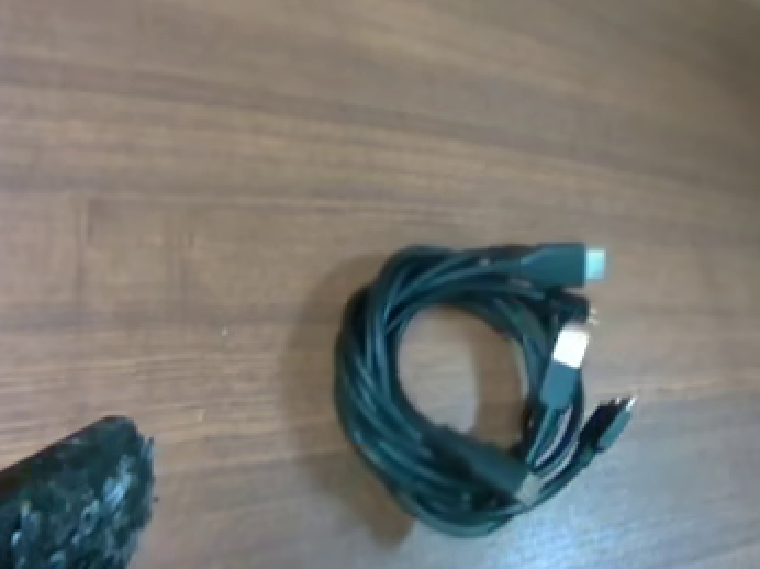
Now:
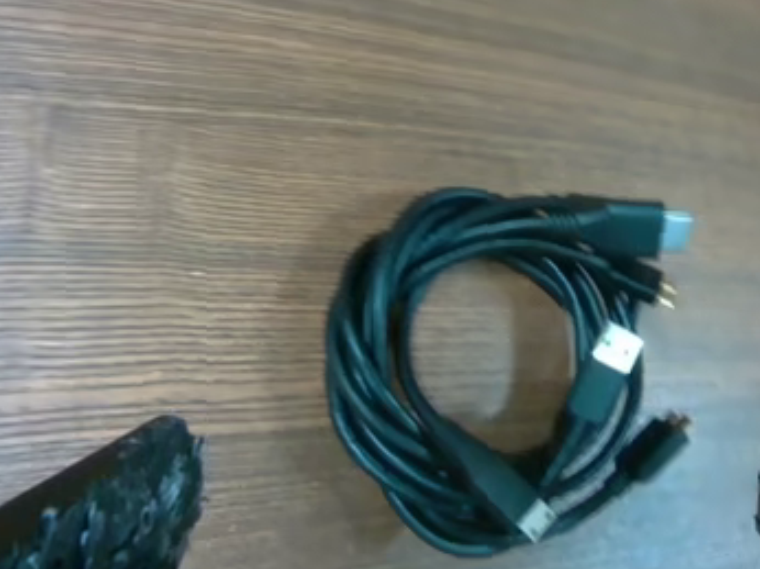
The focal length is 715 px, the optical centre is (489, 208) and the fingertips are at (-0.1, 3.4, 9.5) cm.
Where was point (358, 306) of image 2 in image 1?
[361, 341]
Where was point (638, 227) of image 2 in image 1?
[566, 263]
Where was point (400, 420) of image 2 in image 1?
[406, 430]
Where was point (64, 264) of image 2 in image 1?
[114, 330]
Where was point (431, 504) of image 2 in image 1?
[437, 495]
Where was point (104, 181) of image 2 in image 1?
[138, 259]
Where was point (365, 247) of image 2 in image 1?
[356, 297]
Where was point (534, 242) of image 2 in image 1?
[487, 285]
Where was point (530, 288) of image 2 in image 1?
[482, 327]
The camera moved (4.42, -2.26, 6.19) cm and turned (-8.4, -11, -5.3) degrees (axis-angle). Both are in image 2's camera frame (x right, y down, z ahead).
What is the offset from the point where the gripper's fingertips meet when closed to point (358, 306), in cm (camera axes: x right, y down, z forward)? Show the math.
Same point in image 1: (361, 341)
Lens distortion: small
Without the rotation = (361, 341) rotated by (8.4, 11, 5.3) degrees = (494, 228)
Disparity in x = 494 - 358 = 136 px
Pixels from centre = 494 - 489 = 5 px
Depth = (focal length * move right - pixels from centre * move ahead) / disparity = (715 * 4.42 - 5 * 6.19) / 136 = (3160.3 - 30.95) / 136 = 3129.35 / 136 = 23.0 cm
Right of the camera = (x - centre x) * depth / focal length = (358 - 489) * 23.0 / 715 = -4.2 cm
Down from the camera = (y - centre y) * depth / focal length = (306 - 208) * 23.0 / 715 = 3.2 cm
Offset = (right, down, depth) - fingertips = (-4.2, 3.2, 23.0) - (-0.1, 3.4, 9.5) = (-4.1, -0.2, 13.5) cm
Between the fingers? no
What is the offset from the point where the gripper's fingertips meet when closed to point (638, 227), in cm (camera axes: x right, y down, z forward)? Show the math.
Same point in image 1: (566, 263)
Lens distortion: small
Without the rotation = (566, 263) rotated by (8.4, 11, 5.3) degrees = (709, 172)
Disparity in x = 709 - 638 = 71 px
Pixels from centre = 709 - 489 = 220 px
Depth = (focal length * move right - pixels from centre * move ahead) / disparity = (715 * 4.42 - 220 * 6.19) / 71 = (3160.3 - 1361.8) / 71 = 1798.5 / 71 = 25.3 cm
Right of the camera = (x - centre x) * depth / focal length = (638 - 489) * 25.3 / 715 = 5.3 cm
Down from the camera = (y - centre y) * depth / focal length = (227 - 208) * 25.3 / 715 = 0.7 cm
Offset = (right, down, depth) - fingertips = (5.3, 0.7, 25.3) - (-0.1, 3.4, 9.5) = (5.4, -2.7, 15.8) cm
Between the fingers? no
